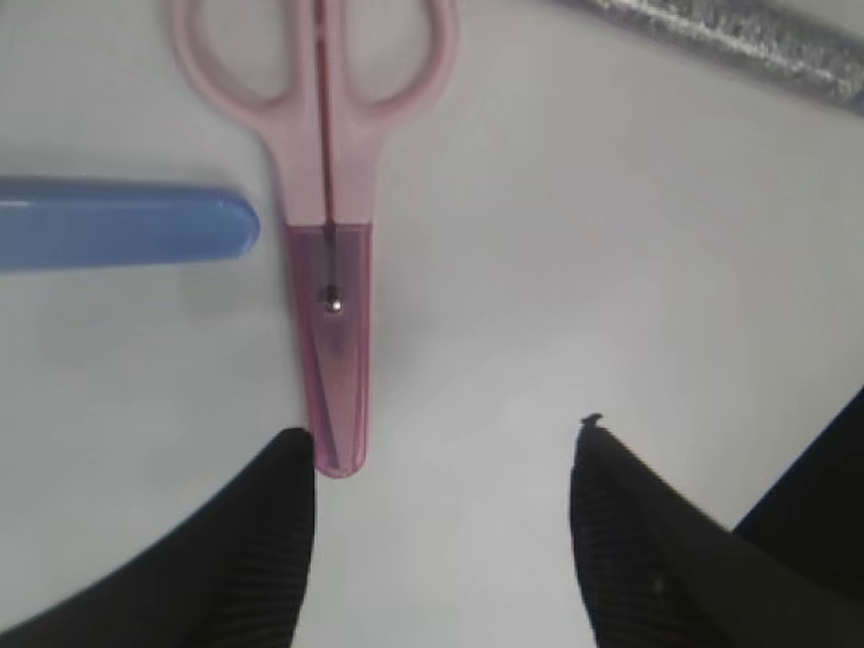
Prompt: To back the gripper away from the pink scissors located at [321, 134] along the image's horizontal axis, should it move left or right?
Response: Right.

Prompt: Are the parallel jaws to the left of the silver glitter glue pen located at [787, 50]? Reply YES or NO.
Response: YES.

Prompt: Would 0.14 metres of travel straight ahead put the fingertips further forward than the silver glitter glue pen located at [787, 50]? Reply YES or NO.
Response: YES.

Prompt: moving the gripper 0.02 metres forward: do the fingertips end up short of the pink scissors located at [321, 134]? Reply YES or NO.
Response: YES.

